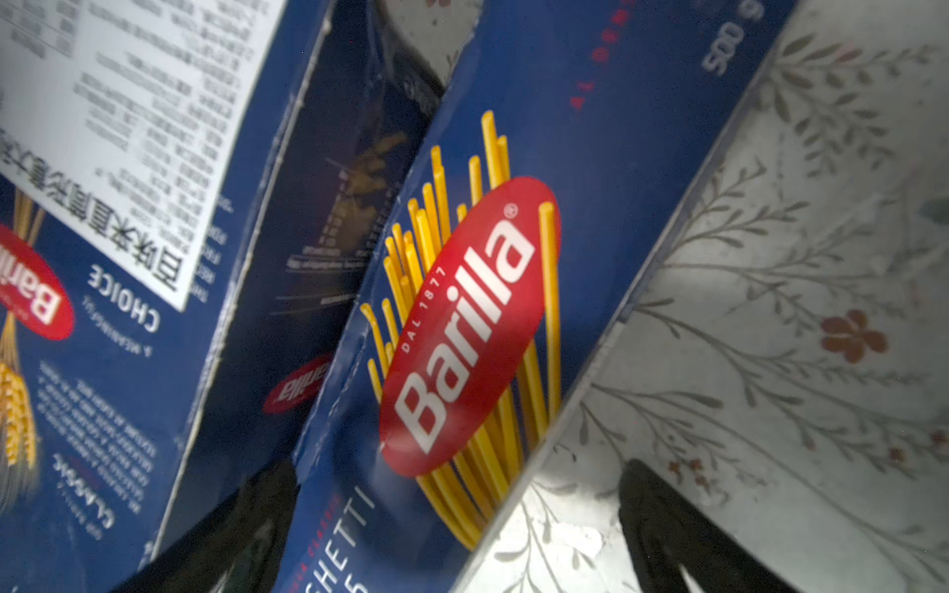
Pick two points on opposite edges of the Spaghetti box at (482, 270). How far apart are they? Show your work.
Real size ≈ 6.7 cm
Edge pixels: (386, 225), (606, 330)
Size in pixels = sqrt((606 - 386)^2 + (330 - 225)^2) = 244 px
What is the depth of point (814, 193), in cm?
9.4
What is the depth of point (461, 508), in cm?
9.2
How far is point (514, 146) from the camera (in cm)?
8.3
